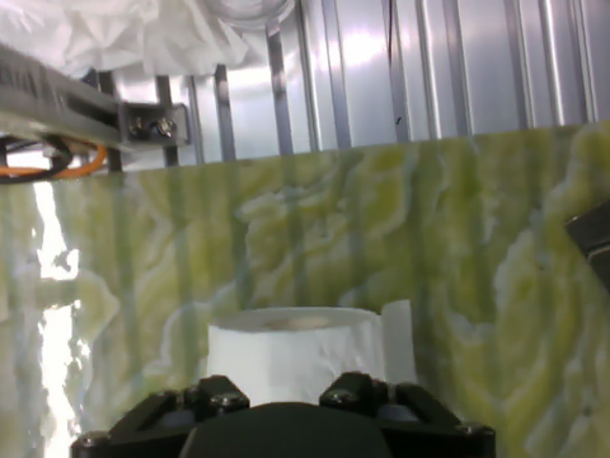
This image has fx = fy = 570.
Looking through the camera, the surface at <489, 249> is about 0.38 m away.
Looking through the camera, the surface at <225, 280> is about 0.39 m away.
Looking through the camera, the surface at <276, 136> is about 0.39 m away.
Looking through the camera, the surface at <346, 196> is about 0.38 m away.
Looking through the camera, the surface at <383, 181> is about 0.38 m away.
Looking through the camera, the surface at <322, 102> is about 0.39 m away.
